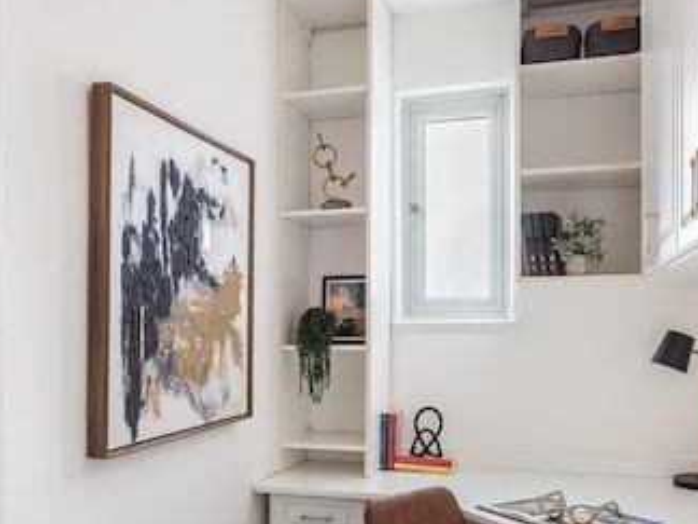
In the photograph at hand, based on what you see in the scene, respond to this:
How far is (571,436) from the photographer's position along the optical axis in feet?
10.2

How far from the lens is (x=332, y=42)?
3.54m

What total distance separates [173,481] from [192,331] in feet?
1.53

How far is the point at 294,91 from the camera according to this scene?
3284 mm

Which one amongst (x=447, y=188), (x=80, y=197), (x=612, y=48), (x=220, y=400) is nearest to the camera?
(x=80, y=197)

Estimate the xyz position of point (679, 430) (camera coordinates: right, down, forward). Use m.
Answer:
(1.32, 0.68, 2.98)

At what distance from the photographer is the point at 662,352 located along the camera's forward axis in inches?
113

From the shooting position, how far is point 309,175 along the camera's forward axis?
3.48 meters

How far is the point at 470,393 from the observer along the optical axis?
324 centimetres

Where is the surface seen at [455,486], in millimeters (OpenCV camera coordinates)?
(411, 870, 2822)

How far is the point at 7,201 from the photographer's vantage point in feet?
5.14

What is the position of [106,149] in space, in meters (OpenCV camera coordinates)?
(-0.61, -0.28, 1.87)

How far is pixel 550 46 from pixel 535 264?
84cm

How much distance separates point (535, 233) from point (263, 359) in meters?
1.20

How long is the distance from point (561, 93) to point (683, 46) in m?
1.39

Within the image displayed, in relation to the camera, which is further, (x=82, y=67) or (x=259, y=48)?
(x=259, y=48)

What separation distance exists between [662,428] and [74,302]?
2.36 m

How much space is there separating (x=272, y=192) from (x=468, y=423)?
1308 millimetres

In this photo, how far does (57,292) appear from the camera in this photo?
1.73 m

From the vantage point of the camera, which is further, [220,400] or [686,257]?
[220,400]

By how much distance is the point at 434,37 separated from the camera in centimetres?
344

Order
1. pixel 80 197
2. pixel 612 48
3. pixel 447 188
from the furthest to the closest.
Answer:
1. pixel 447 188
2. pixel 612 48
3. pixel 80 197

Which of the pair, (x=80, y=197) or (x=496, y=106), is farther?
(x=496, y=106)
